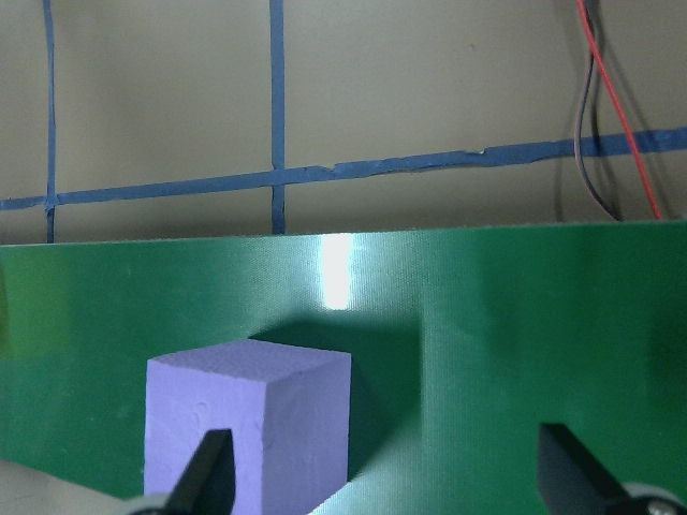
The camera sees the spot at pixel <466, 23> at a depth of 26.2 centimeters.
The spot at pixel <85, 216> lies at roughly 40.6 centimeters from the camera.
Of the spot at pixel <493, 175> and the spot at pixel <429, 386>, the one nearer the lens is the spot at pixel <429, 386>.
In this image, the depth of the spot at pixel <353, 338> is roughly 21.5 centimeters.
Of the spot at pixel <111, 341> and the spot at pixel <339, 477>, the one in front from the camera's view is the spot at pixel <339, 477>.
